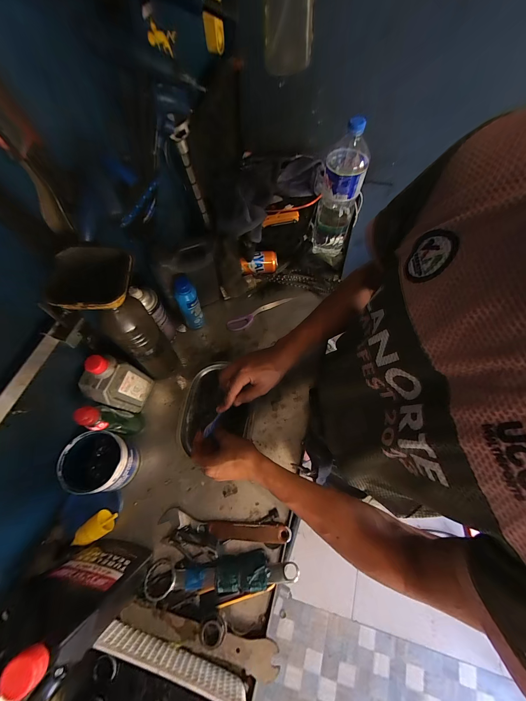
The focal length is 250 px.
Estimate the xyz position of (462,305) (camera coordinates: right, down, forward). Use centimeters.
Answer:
(15.4, -3.5, 19.5)

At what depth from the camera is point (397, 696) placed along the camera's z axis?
3.209 feet

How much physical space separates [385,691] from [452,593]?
1.354 m

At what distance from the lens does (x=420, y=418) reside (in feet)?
0.764

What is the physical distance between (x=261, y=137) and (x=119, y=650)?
1158 millimetres

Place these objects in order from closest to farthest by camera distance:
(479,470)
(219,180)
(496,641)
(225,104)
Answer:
(479,470)
(496,641)
(225,104)
(219,180)

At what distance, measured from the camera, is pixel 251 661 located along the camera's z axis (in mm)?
393

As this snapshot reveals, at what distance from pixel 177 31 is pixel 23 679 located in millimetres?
905

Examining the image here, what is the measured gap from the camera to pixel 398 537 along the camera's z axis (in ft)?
1.057

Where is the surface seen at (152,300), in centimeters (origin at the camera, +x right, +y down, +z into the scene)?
(-21.4, -9.6, 49.0)

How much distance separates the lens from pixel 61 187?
31.2 centimetres

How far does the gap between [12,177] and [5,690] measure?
49.0 centimetres

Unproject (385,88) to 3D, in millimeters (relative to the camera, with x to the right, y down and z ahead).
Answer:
(310, -664, 640)

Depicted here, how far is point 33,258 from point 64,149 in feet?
0.443

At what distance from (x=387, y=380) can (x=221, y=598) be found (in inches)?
18.15

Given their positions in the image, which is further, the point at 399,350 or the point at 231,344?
the point at 231,344

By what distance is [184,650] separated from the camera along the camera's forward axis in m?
0.405

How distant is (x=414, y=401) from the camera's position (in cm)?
24.6

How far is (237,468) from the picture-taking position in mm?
404

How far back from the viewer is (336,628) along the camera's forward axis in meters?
1.054

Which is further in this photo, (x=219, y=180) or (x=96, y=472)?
(x=219, y=180)

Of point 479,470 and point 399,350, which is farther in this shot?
point 399,350

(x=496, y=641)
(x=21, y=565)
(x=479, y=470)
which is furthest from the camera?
(x=21, y=565)
